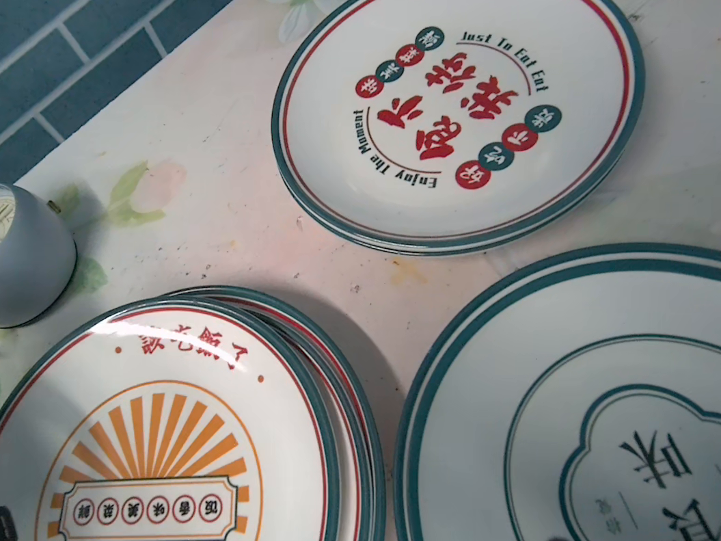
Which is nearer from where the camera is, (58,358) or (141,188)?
(58,358)

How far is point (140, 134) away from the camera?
1.170 feet

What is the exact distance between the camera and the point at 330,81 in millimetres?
316

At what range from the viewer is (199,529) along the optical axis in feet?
0.666

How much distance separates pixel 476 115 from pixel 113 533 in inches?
11.41

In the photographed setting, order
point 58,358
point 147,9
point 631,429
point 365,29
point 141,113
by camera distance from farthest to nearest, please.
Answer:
point 147,9, point 141,113, point 365,29, point 58,358, point 631,429

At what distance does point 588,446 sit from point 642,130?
173mm

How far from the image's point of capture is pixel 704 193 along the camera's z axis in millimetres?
256

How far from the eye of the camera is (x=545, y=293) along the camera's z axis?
21.4 centimetres

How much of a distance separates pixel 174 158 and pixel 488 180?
0.223 meters

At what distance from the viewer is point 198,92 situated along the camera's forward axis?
1.199 feet

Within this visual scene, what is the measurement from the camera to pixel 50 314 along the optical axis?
29.3 cm

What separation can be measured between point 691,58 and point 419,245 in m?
0.196

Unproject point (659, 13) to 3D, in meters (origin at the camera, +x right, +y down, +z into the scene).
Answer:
(0.179, -0.145, 0.315)

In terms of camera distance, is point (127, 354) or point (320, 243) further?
point (320, 243)

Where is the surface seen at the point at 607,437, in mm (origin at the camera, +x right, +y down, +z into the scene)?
(98, 63, 194)

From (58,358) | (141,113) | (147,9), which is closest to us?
(58,358)

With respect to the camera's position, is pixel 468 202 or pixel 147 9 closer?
pixel 468 202

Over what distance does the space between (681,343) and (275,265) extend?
20.0 cm

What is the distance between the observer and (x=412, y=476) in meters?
0.187

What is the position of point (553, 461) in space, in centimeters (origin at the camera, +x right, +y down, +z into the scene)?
(7.7, 7.3, 19.3)

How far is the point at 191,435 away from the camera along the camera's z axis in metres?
0.220

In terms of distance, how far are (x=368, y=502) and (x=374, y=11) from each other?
0.290 metres
